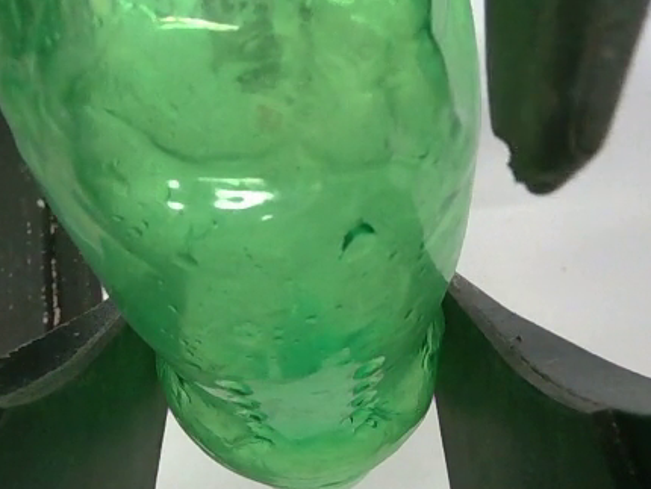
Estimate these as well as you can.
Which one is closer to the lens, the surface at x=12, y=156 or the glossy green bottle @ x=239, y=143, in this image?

the glossy green bottle @ x=239, y=143

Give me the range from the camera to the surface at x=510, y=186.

approximately 0.476 metres

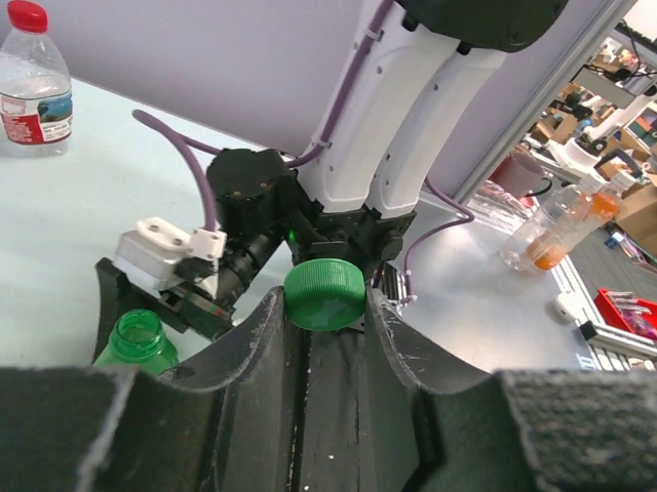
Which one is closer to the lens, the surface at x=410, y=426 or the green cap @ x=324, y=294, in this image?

the surface at x=410, y=426

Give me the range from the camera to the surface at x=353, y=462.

approximately 0.394 metres

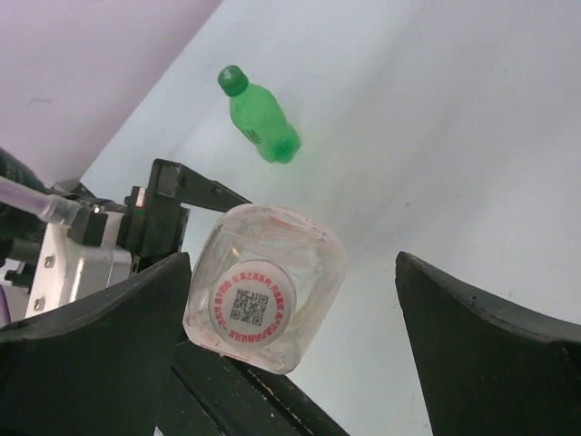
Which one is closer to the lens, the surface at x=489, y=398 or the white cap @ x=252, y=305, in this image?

the surface at x=489, y=398

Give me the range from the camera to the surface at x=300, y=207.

approximately 0.483 metres

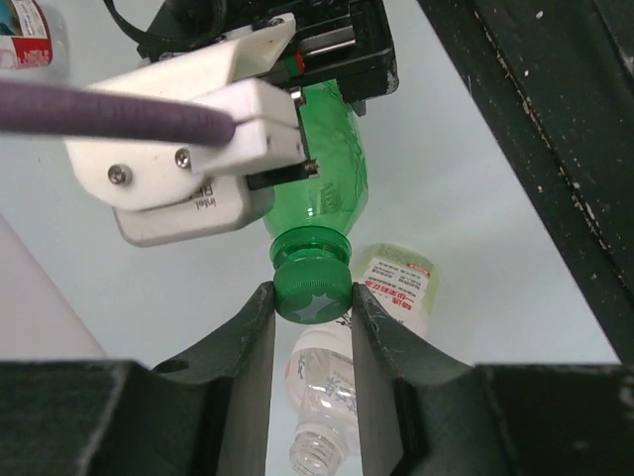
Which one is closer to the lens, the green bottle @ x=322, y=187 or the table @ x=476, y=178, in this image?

the green bottle

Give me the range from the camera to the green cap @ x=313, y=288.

approximately 0.134 metres

